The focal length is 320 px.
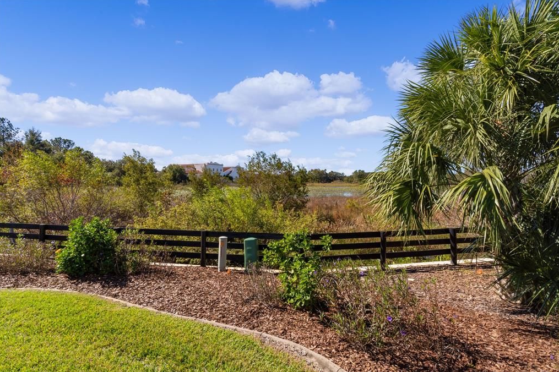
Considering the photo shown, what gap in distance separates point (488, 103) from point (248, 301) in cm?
484

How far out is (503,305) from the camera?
18.6ft

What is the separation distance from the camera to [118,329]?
4.08 m

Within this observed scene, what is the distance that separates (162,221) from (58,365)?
23.5 ft

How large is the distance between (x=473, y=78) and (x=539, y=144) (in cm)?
143

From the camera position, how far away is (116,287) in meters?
5.81

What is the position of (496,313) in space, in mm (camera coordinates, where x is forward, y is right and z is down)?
(5315, 3612, 2123)

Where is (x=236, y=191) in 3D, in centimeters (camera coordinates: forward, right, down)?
(1021, -137, 17)

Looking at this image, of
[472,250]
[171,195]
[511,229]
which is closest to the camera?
[511,229]

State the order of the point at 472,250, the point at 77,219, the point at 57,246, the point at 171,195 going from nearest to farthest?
the point at 472,250, the point at 77,219, the point at 57,246, the point at 171,195

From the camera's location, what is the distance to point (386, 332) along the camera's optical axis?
374cm

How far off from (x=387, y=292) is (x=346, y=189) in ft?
121

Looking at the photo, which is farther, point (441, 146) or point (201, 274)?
point (201, 274)

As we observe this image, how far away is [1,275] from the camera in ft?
21.0

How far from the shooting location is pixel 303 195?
17048 mm

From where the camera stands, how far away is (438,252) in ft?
29.0

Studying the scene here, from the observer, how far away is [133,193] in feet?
45.5

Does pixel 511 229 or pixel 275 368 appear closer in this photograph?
pixel 275 368

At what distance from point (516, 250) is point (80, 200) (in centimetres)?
1267

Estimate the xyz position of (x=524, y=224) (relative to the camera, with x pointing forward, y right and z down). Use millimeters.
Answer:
(4745, 3642, 569)

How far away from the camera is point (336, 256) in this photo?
8259 mm

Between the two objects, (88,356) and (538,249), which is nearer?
(88,356)

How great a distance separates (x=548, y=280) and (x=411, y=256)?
431 centimetres
